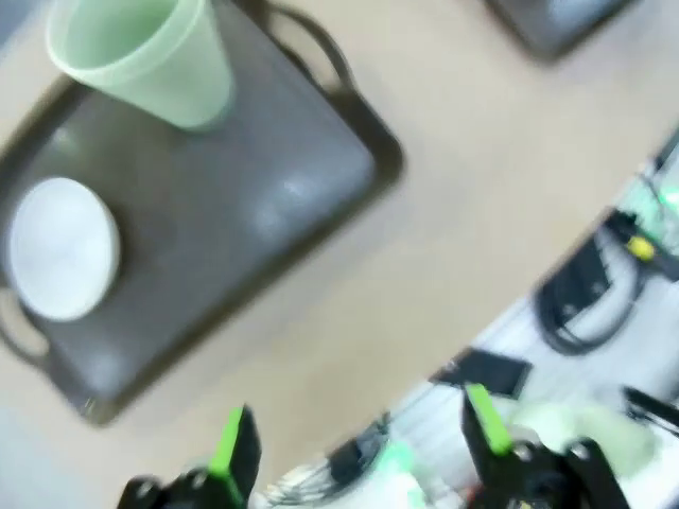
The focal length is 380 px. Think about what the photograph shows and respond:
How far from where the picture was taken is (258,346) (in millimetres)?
324

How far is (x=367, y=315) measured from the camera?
34.0 cm

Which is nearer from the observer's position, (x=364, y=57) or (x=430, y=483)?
(x=364, y=57)

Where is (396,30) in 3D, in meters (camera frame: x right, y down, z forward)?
(0.059, -0.217, 0.312)

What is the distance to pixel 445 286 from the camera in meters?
0.351

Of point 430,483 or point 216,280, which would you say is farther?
point 430,483

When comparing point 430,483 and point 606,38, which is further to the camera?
point 430,483

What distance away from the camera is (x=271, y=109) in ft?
0.978

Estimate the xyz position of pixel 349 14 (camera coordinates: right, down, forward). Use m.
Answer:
(0.015, -0.227, 0.302)

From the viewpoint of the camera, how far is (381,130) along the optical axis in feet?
1.030

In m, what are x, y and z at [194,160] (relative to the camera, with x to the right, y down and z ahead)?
(-0.113, -0.083, 0.291)

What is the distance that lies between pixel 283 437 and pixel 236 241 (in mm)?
190

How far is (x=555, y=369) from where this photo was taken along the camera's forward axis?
22.34 inches

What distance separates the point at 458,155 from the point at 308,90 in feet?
0.491

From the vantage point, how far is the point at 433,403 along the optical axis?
526mm

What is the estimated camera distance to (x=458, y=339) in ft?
1.178

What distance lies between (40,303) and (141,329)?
101mm

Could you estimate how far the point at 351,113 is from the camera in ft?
1.012

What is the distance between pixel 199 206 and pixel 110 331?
135 millimetres

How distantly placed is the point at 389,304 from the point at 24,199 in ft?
1.131

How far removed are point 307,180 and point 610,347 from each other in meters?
0.650
